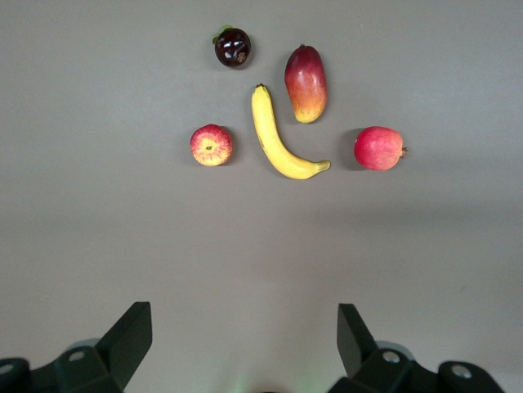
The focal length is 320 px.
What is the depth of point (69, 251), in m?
0.668
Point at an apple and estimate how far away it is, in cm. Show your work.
Pixel: (211, 141)
Edges: (190, 144), (232, 144)
Size in the image = 232 - 190 = 42 px
True size ≈ 7.1 cm
Distance from the camera = focal length * true size / size in the image = 320 * 7.1 / 42 = 54.1 cm
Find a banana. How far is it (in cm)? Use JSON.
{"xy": [292, 167], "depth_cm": 56.4}
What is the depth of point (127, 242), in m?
0.655
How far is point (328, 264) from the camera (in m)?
0.635
